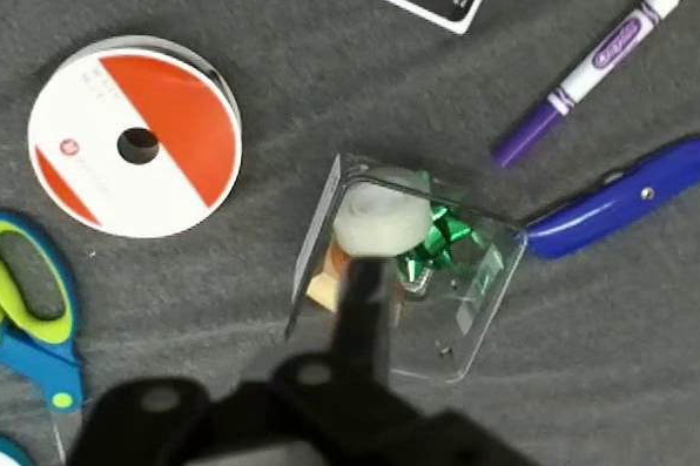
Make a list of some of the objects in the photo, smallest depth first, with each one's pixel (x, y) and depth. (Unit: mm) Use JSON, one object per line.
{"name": "ribbon spool", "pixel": [371, 218], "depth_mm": 436}
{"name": "ribbon spool", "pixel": [138, 136], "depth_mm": 437}
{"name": "green gift bow", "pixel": [446, 229], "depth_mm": 481}
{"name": "clear plastic container", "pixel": [456, 271], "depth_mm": 517}

